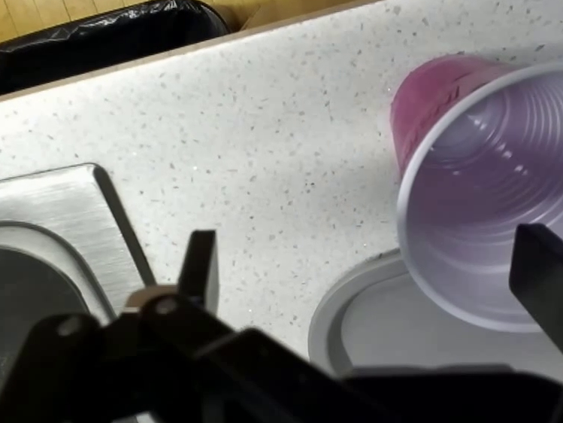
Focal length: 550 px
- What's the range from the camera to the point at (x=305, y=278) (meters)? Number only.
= 0.323
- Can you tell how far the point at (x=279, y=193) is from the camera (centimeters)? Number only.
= 30.2
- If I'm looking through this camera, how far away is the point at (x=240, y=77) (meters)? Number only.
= 0.278
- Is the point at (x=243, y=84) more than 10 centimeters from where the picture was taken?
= Yes.
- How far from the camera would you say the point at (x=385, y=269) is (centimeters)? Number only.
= 31.3
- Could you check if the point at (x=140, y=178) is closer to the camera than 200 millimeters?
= No.
